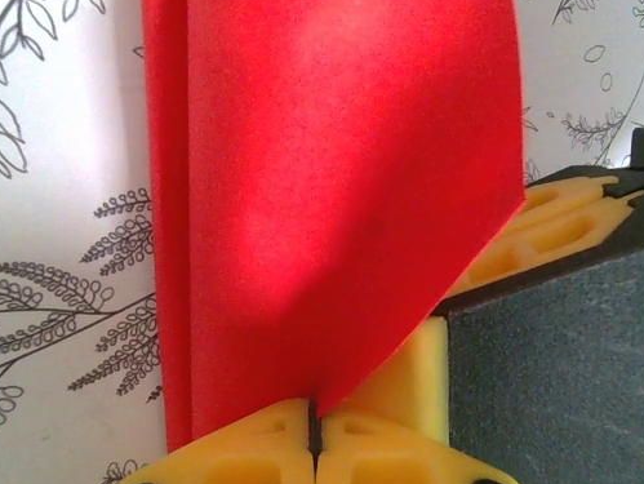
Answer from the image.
Operator: distance from pixel (498, 44) to pixel (355, 448) (cm)? Round it. Answer in JSON.
Robot: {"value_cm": 6}
Operator: Depth of pixel (65, 289) from the viewer (cm)? Round it. Answer in JSON.
Robot: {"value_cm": 8}
Operator: 4 centimeters: is pixel (152, 151) farther than that from the camera? Answer in JSON.
Robot: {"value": true}
Operator: Depth reading at pixel (221, 329) (cm)? Round it. Answer in JSON.
Robot: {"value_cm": 8}
Operator: Say the depth of pixel (546, 381). In cm, please. Round it. Answer in JSON.
Robot: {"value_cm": 7}
Operator: Depth of pixel (497, 41) from the viewer (cm)? Round it. Answer in JSON.
Robot: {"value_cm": 7}
Operator: Please report the distance between the lens and pixel (355, 448). In cm, please. Round it. Answer in JSON.
Robot: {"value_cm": 7}
